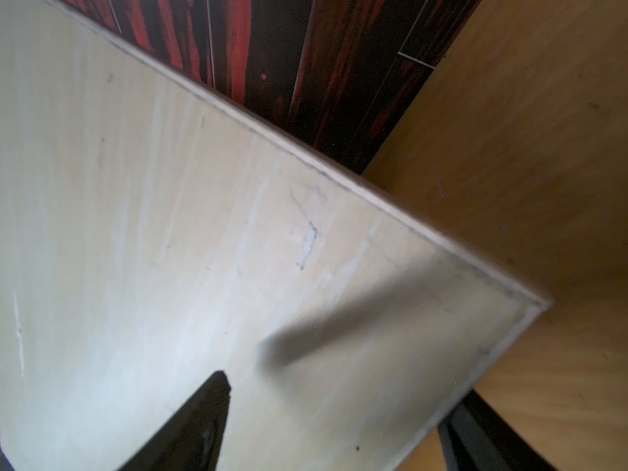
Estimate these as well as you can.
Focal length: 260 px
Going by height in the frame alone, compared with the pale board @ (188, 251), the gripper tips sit lower.
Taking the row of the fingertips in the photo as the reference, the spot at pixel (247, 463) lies below it.
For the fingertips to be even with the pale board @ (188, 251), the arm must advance 0.03 m.
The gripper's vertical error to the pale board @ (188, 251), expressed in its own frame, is 0.03 m up.
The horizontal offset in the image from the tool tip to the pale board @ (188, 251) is 0.06 m left.
